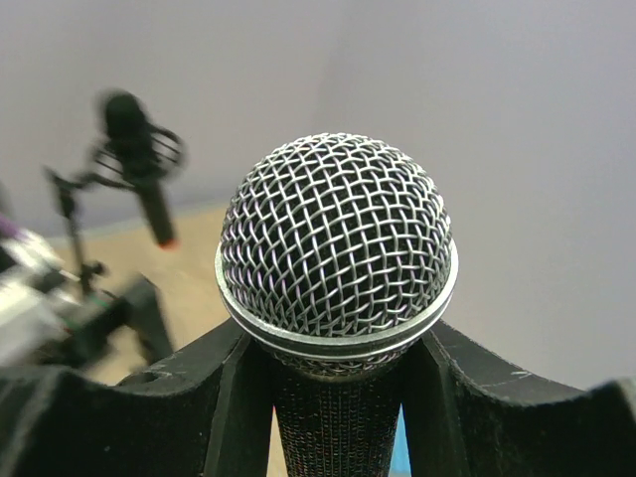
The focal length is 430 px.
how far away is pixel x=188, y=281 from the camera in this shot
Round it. 0.79 metres
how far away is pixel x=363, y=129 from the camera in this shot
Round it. 0.87 metres
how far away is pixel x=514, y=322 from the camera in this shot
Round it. 0.67 metres
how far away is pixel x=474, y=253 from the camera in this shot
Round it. 0.71 metres
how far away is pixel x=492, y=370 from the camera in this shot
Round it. 0.08 metres
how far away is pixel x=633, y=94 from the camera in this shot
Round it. 0.48 metres
